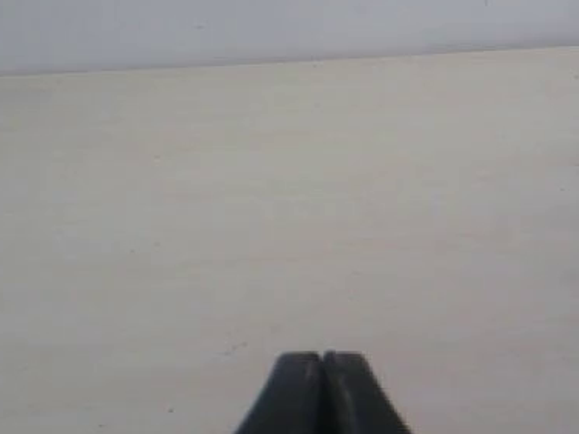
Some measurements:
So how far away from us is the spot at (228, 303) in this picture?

40.4 cm

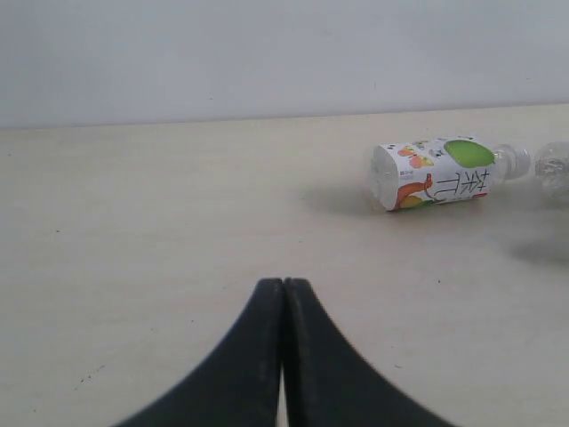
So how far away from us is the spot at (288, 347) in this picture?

9.7 cm

